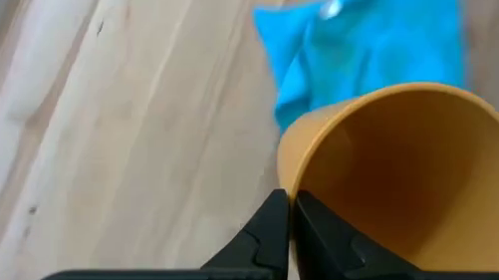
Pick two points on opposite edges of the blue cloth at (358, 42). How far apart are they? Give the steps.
Actual size ≈ 20.9 cm
Edges: (269, 64), (461, 18)
Size in pixels = √((461 − 269)² + (64 − 18)²) = 197 px
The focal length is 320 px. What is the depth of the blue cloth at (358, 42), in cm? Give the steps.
Distance from the camera = focal length × actual size ÷ size in pixels = 320 × 20.9 ÷ 197 = 33.9 cm
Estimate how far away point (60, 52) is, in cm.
33.1
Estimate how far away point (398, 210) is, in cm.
15.6
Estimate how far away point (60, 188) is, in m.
0.330
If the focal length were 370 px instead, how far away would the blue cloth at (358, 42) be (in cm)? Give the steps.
Distance from the camera = focal length × actual size ÷ size in pixels = 370 × 20.9 ÷ 197 = 39.3 cm
